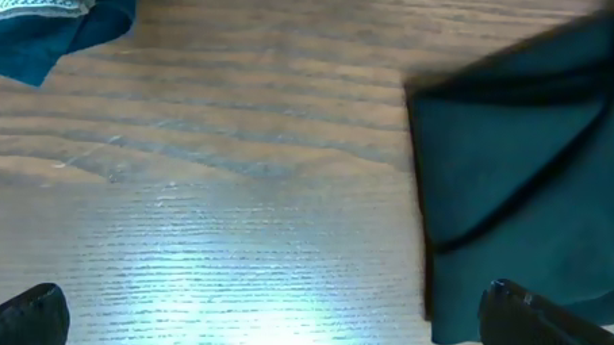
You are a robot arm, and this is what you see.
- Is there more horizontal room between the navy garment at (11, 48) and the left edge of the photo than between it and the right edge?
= no
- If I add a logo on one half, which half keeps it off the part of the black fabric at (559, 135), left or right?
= left
